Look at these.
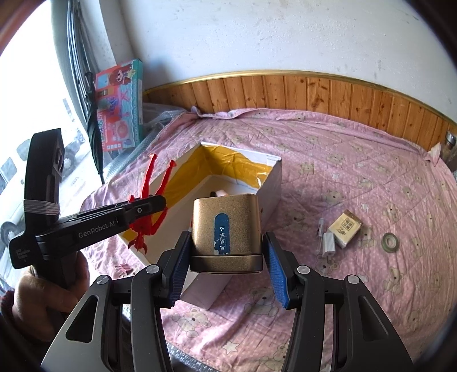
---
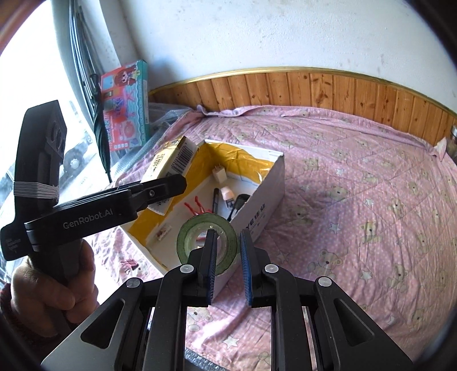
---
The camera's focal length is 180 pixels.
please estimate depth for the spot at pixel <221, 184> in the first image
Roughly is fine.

Approximately 494 millimetres.

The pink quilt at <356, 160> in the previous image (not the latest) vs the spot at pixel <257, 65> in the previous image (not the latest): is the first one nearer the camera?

yes

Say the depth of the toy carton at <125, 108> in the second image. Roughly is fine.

That's 755 millimetres.

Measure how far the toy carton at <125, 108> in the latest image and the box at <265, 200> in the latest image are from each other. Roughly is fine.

My estimate is 875 millimetres.

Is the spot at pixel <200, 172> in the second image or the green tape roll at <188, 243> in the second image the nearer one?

The green tape roll at <188, 243> in the second image is nearer.

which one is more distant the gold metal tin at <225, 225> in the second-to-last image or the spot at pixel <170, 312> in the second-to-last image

I'd go with the spot at pixel <170, 312> in the second-to-last image.

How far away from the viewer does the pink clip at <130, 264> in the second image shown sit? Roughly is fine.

363 millimetres, roughly.

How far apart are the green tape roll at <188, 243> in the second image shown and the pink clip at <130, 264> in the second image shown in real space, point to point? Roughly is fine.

Roughly 350 millimetres.

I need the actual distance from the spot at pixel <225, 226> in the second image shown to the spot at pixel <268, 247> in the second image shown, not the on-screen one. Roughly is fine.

Somewhere around 241 millimetres.

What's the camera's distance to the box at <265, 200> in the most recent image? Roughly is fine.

Looks like 316 millimetres.

